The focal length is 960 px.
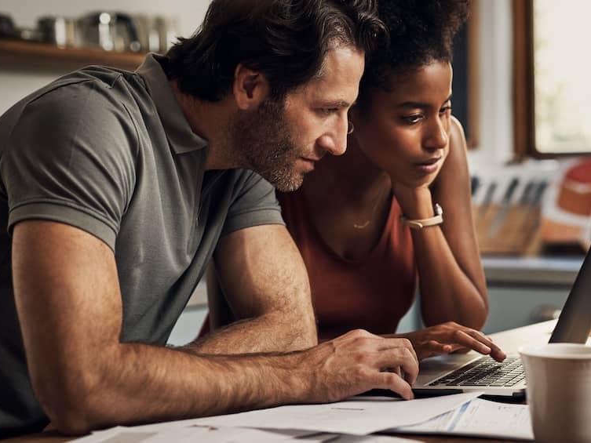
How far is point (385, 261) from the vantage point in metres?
1.93

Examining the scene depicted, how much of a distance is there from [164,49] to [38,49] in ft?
1.63

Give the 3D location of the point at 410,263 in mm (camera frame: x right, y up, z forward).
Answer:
(238, -86, 1983)

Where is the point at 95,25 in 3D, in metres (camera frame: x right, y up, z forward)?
(-0.66, 0.65, 3.18)

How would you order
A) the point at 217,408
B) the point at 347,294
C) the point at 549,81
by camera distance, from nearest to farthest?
the point at 217,408 → the point at 347,294 → the point at 549,81

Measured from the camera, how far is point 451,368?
4.63ft

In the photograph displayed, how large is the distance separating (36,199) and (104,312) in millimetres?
152

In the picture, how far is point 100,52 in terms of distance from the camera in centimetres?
317

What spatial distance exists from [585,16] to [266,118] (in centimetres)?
249

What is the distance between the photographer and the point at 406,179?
1.75 m

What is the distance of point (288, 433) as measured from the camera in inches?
39.7

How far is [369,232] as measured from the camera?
1954 mm

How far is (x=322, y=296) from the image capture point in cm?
185

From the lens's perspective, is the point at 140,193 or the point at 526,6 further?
the point at 526,6

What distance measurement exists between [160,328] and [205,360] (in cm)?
32

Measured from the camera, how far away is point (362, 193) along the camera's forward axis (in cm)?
194

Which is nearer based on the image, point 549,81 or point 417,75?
point 417,75

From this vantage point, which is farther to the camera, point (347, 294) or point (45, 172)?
point (347, 294)

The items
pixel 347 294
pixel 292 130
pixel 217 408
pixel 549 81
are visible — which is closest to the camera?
pixel 217 408

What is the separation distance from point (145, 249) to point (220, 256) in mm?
239

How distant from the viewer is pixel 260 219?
1584mm

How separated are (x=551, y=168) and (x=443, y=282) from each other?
6.19ft

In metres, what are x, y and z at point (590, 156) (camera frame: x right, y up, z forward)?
(1.10, 0.24, 3.55)
